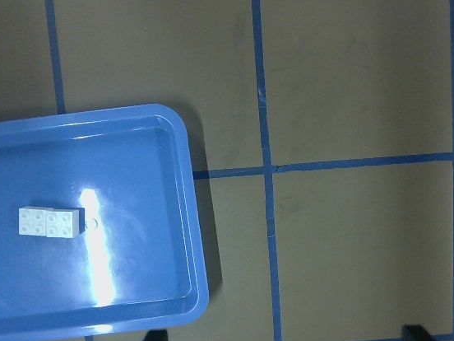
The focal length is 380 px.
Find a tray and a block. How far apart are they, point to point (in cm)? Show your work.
Tray: pixel (114, 164), depth ≈ 47.4 cm
Block: pixel (32, 217), depth ≈ 46.2 cm
Difference in the image plane ≈ 11.6 cm
Depth difference = 47.4 - 46.2 = 1.2 cm
Straight-line distance = √(difference in the image plane² + depth difference²) = √(11.6² + 1.2²) = 11.7 cm
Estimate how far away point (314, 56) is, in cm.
46.5
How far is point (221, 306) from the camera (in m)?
0.500
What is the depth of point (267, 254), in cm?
49.3
